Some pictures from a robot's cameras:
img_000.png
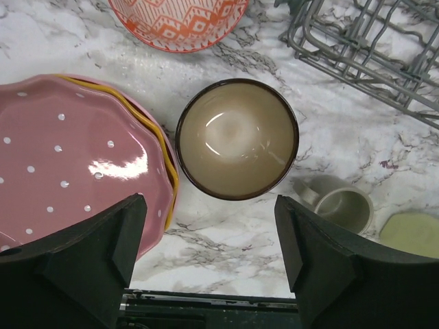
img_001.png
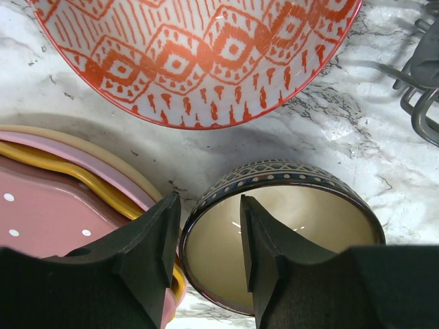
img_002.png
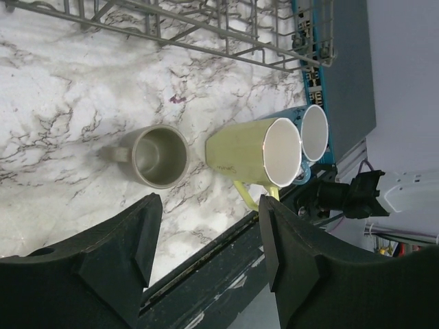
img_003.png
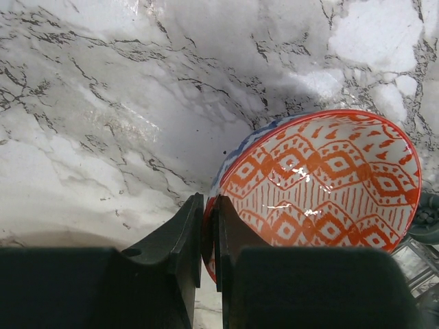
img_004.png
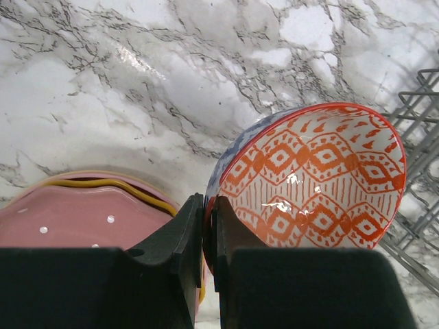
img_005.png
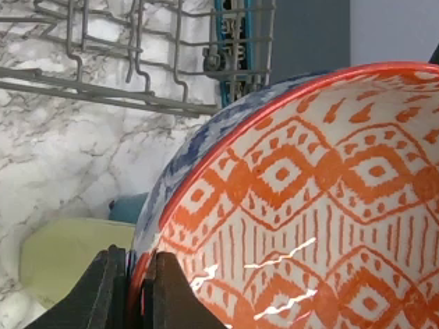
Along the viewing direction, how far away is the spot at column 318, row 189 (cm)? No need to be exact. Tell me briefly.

Somewhere near 18 cm.

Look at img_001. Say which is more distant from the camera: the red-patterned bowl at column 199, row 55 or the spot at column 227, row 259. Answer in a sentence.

The spot at column 227, row 259 lies farther out.

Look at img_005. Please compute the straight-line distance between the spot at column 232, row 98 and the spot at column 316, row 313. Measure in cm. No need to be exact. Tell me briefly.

About 42 cm.

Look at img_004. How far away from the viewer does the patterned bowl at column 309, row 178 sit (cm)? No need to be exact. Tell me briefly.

18 cm, roughly.

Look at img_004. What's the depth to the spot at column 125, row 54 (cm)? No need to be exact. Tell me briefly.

24 cm from the camera.

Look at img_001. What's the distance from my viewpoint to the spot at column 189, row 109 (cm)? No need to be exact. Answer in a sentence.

It's about 12 cm away.

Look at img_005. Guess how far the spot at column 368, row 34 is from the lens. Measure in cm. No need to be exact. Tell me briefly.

About 83 cm.

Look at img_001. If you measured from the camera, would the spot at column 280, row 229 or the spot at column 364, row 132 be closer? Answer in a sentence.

The spot at column 280, row 229 is the nearer one.

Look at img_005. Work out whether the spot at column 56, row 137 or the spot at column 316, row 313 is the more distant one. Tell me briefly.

The spot at column 56, row 137, I'd say.

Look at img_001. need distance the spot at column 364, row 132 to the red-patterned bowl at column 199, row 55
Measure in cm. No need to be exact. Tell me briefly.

Looks like 11 cm.

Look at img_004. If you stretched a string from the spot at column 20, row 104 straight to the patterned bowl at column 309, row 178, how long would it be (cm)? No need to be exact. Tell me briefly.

25 cm

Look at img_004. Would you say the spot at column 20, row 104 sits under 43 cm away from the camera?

yep

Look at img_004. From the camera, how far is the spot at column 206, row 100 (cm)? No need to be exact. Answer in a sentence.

It's 26 cm away.

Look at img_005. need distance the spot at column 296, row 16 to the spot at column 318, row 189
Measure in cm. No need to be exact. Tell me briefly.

About 53 cm, straight-line.

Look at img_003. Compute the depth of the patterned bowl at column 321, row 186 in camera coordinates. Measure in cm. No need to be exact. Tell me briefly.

Roughly 18 cm.

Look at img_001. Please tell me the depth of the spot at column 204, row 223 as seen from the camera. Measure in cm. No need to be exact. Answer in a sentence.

I'd say 17 cm.

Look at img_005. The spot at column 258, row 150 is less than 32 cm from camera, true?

yep

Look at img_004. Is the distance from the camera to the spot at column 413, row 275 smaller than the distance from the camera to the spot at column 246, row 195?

nope

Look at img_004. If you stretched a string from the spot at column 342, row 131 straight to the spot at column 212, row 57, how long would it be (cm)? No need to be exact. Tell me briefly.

Roughly 15 cm.

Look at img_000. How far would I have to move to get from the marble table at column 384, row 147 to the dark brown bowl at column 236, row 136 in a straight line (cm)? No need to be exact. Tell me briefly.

Looks like 18 cm.

